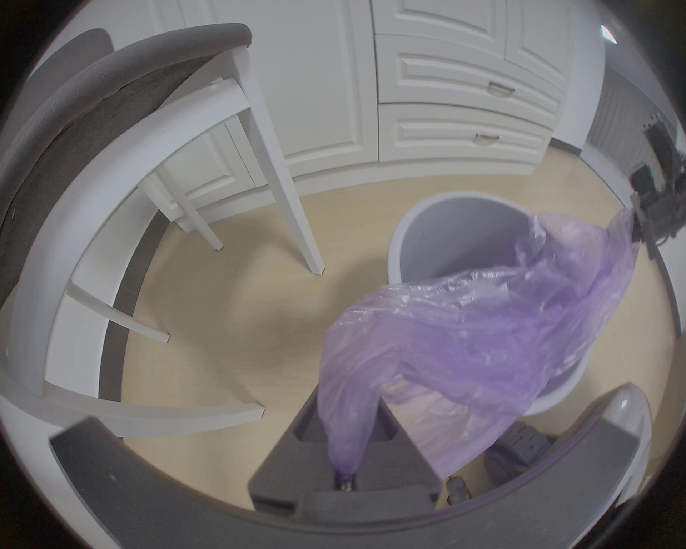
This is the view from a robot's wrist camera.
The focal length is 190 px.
Question: Would you say the spot at pixel (422,143) sits under 71 cm away from the camera?
A: Yes
B: No
Answer: A

Question: Is it the spot at pixel (218,182) or the spot at pixel (221,135) that's farther from the camera?
A: the spot at pixel (221,135)
B: the spot at pixel (218,182)
Answer: B

Question: Which is nearer to us in this shot, the spot at pixel (296,197) or the spot at pixel (257,203)?
A: the spot at pixel (257,203)
B: the spot at pixel (296,197)
Answer: B

Question: The spot at pixel (219,163) is how far from the camera?
A: 43.3 cm
B: 22.6 cm
C: 82.7 cm
Answer: A

Question: Can you tell how far the spot at pixel (224,419) is from the camera?
A: 33.6 cm
B: 18.6 cm
C: 109.5 cm
D: 60.6 cm
Answer: B

Question: Not the pixel distance, the real one: how far is the spot at pixel (224,419) from the spot at pixel (218,182)?
A: 39.7 cm
B: 62.4 cm
Answer: B

